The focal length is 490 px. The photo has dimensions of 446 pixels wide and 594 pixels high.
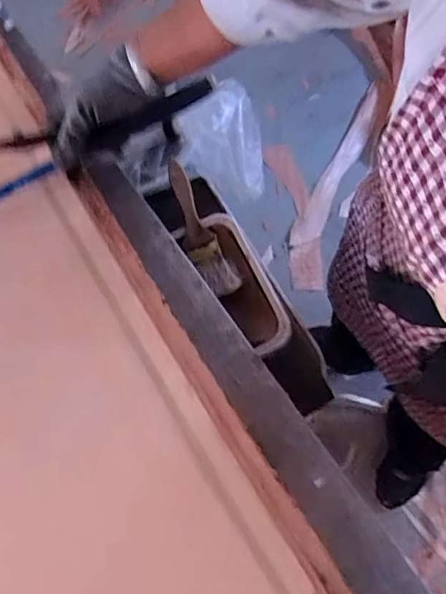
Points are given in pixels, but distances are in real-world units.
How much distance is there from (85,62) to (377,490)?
5.024 ft

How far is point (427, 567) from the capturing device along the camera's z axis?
114.1cm

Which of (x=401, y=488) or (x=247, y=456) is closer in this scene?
(x=247, y=456)

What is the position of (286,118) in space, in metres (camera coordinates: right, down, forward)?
(0.198, -0.551, 1.477)

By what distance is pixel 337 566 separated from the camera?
0.423 metres

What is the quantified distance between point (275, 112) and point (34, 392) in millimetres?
1248

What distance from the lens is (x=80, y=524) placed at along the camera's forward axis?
0.455 meters

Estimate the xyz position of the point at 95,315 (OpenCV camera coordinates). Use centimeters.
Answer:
(-12.1, 1.7, 46.9)

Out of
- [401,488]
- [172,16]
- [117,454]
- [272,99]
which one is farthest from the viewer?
[272,99]

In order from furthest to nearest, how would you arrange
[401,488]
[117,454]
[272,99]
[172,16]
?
[272,99], [401,488], [117,454], [172,16]

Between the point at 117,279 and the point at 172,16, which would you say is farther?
the point at 117,279

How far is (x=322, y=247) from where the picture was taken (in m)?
1.337

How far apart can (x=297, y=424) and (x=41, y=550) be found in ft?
0.802

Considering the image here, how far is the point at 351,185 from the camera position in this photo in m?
1.376

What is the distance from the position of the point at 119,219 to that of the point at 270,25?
0.238 m

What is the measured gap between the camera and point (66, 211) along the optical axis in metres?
0.472

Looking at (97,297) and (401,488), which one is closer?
(97,297)

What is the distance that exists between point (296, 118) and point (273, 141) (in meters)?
0.107

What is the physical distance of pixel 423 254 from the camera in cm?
27.6

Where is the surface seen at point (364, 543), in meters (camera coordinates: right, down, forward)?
(0.112, 0.194, 0.432)

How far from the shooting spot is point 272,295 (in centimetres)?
59.1

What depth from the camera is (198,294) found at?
488 mm

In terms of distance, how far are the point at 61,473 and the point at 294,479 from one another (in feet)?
0.671
